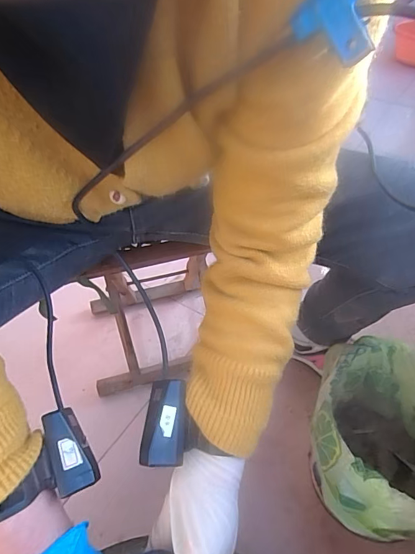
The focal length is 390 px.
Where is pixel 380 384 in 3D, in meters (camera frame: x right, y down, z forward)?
(0.262, 0.163, 0.585)

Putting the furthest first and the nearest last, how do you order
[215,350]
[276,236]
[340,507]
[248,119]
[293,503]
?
[293,503] > [340,507] > [215,350] > [276,236] > [248,119]

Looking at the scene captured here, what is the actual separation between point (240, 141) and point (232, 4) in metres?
0.087

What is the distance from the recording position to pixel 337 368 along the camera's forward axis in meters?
0.541

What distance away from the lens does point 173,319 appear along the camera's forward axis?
85.9cm

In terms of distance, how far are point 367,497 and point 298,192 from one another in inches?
14.62

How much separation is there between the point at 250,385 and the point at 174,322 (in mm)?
531

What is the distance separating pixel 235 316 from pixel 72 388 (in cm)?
53.5

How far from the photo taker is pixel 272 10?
17.7 centimetres

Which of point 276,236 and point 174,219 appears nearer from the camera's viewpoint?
point 276,236

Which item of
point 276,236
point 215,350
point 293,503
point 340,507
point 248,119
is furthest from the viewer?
point 293,503

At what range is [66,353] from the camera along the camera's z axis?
2.581ft

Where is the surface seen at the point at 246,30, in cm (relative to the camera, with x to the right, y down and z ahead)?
(1.9, -11.9, 18.4)

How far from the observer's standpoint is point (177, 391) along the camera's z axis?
1.117ft

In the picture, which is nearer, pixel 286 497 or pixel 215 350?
pixel 215 350

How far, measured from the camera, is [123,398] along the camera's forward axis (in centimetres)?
75.0

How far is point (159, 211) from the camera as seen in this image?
48.3cm

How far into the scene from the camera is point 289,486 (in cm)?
63.4

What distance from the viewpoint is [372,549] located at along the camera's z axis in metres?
0.558

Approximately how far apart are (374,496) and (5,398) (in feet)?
1.314

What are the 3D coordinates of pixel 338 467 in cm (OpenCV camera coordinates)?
(15.7, 22.9, 46.8)

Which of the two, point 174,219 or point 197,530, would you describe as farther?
point 174,219

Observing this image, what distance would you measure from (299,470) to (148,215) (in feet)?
1.573
